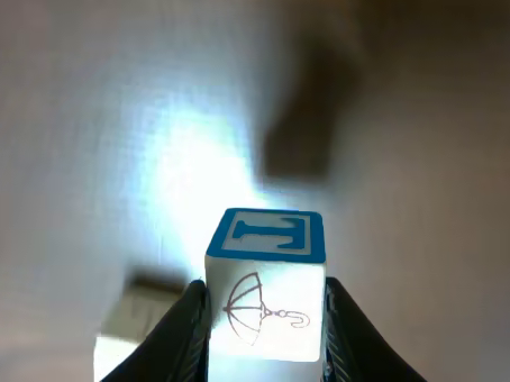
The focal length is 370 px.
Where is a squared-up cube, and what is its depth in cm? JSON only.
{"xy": [266, 248], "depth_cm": 8.9}
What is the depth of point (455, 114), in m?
0.12
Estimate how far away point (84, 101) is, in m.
0.13
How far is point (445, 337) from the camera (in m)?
0.17
